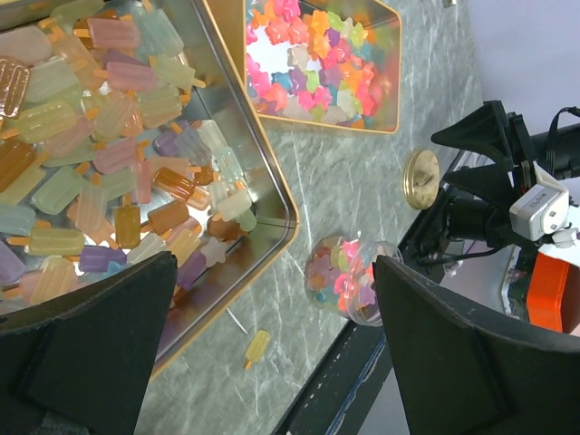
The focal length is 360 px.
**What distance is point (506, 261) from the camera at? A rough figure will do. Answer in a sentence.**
Seen from the camera, point (506, 261) lies at a depth of 82 centimetres.

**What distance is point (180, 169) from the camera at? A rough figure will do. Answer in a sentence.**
Seen from the camera, point (180, 169) lies at a depth of 24 centimetres.

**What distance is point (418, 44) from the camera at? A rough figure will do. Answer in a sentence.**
Seen from the camera, point (418, 44) lies at a depth of 46 centimetres.

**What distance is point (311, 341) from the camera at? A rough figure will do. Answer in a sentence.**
Seen from the camera, point (311, 341) lies at a depth of 37 centimetres.

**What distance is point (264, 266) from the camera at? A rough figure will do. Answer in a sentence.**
Seen from the camera, point (264, 266) lies at a depth of 24 centimetres.

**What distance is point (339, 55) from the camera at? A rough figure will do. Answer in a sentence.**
Seen from the camera, point (339, 55) lies at a depth of 34 centimetres.

